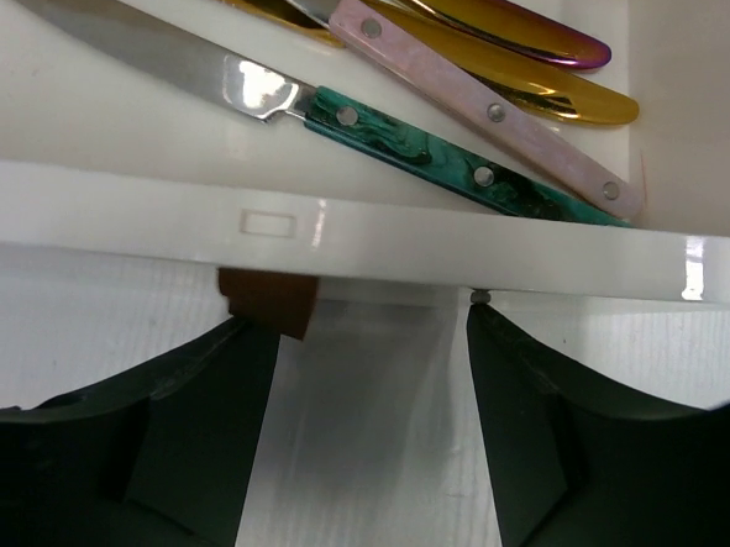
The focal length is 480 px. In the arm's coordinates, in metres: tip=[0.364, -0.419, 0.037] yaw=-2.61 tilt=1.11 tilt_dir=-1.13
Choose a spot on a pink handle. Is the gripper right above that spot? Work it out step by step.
Pink handle: pixel (358, 25)
Going straight down, the gripper lands at: (372, 313)
Error right in the picture ≈ -0.008 m
Error up in the picture ≈ 0.088 m
Picture right, in the arm's axes = (cos(yaw), sin(yaw)) = (cos(-2.61), sin(-2.61)) = (-0.862, -0.507)
Picture up, in the arm's axes = (-sin(yaw), cos(yaw)) = (0.507, -0.862)
Move = error right × picture right + error up × picture up = -0.008 × (-0.862, -0.507) + 0.088 × (0.507, -0.862) = (0.052, -0.072) m
New position = tip + move = (0.364, -0.419) + (0.052, -0.072) = (0.416, -0.491) m
Length of the move = √(0.052² + (-0.072)²) = 0.089 m
Lined up (within 0.02 m)? 0.089 ≥ 0.02, so no
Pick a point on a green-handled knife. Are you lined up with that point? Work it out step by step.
Green-handled knife: pixel (231, 80)
Going straight down, the gripper lands at: (372, 313)
Error right in the picture ≈ -0.046 m
Error up in the picture ≈ 0.070 m
Picture right, in the arm's axes = (cos(yaw), sin(yaw)) = (cos(-2.61), sin(-2.61)) = (-0.862, -0.507)
Picture up, in the arm's axes = (-sin(yaw), cos(yaw)) = (0.507, -0.862)
Move = error right × picture right + error up × picture up = -0.046 × (-0.862, -0.507) + 0.070 × (0.507, -0.862) = (0.075, -0.037) m
New position = tip + move = (0.364, -0.419) + (0.075, -0.037) = (0.439, -0.456) m
Length of the move = √(0.075² + (-0.037)²) = 0.084 m
Lined up (within 0.02 m)? 0.084 ≥ 0.02, so no
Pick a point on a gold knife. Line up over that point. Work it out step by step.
Gold knife: pixel (536, 87)
Going straight down, the gripper lands at: (372, 313)
Error right in the picture ≈ 0.053 m
Error up in the picture ≈ 0.076 m
Picture right, in the arm's axes = (cos(yaw), sin(yaw)) = (cos(-2.61), sin(-2.61)) = (-0.862, -0.507)
Picture up, in the arm's axes = (-sin(yaw), cos(yaw)) = (0.507, -0.862)
Move = error right × picture right + error up × picture up = 0.053 × (-0.862, -0.507) + 0.076 × (0.507, -0.862) = (-0.007, -0.092) m
New position = tip + move = (0.364, -0.419) + (-0.007, -0.092) = (0.357, -0.511) m
Length of the move = √((-0.007)² + (-0.092)²) = 0.092 m
Already lined up (within 0.02 m)? 0.092 ≥ 0.02, so no
